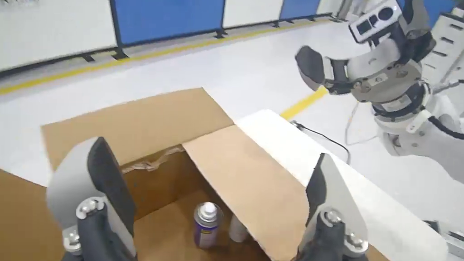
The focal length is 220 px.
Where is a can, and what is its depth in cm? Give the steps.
Pixel: (207, 214)
Edges: (195, 224), (218, 224)
Apparent size = 218 − 195 = 23 px
True size ≈ 3.6 cm
Depth = focal length × true size ÷ apparent size = 220 × 3.6 ÷ 23 = 34.4 cm
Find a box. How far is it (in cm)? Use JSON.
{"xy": [181, 154], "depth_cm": 36.9}
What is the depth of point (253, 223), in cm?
28.2
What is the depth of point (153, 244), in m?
0.386
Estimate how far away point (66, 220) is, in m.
0.071
